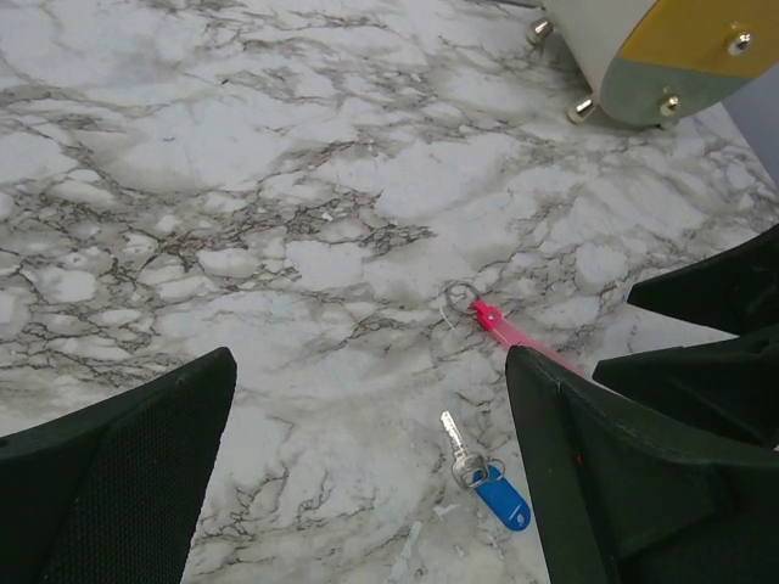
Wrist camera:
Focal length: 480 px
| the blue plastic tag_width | 2.2 cm |
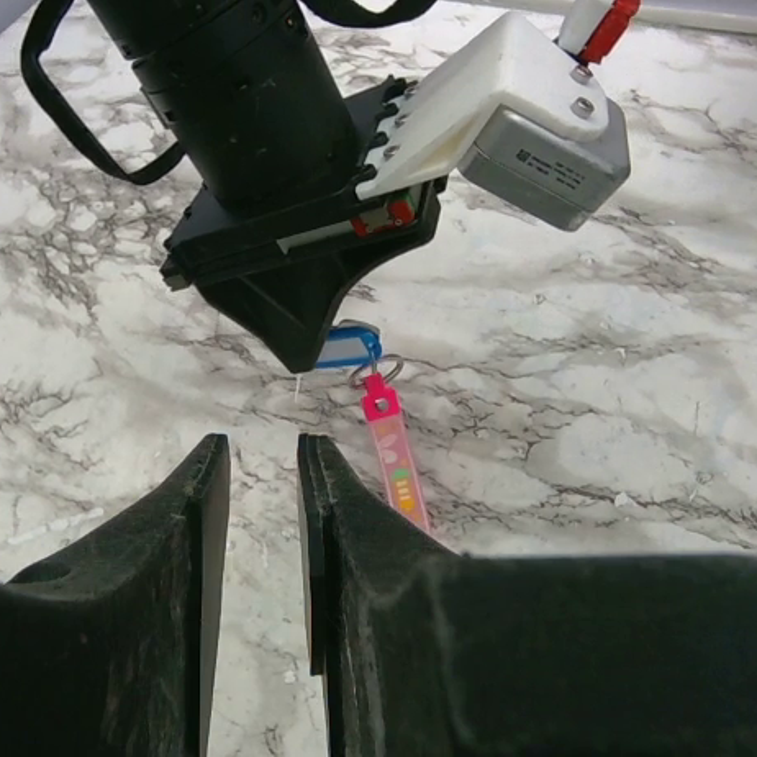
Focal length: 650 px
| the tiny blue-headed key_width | 2.6 cm |
